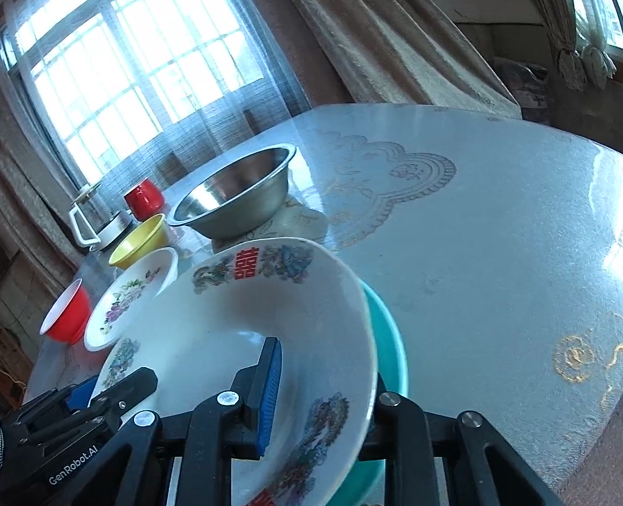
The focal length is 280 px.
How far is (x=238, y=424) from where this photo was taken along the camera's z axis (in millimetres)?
67

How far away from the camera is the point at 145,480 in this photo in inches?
1.57

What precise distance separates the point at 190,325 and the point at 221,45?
1.210 m

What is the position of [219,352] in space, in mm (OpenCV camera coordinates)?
(-58, 62, 159)

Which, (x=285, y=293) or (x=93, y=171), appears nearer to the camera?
(x=285, y=293)

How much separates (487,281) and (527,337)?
45 millimetres

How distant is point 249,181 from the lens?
1.146ft

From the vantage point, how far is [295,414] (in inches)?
4.48

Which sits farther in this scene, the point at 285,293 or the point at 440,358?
the point at 285,293

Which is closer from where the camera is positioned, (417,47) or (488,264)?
(488,264)

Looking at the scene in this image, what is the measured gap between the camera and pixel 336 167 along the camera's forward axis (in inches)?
13.87

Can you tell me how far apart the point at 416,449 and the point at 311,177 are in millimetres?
337

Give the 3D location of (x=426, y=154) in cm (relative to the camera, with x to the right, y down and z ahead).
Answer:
(13.5, -11.6, 29.1)

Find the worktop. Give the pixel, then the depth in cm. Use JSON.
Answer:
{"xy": [515, 227], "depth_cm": 16.1}

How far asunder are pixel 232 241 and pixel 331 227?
12.1 centimetres

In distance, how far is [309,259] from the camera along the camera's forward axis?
14.4cm

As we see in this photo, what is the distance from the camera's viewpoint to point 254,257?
0.563ft

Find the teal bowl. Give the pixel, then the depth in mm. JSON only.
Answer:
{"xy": [392, 339], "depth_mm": 123}

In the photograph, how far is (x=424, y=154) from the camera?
0.296m
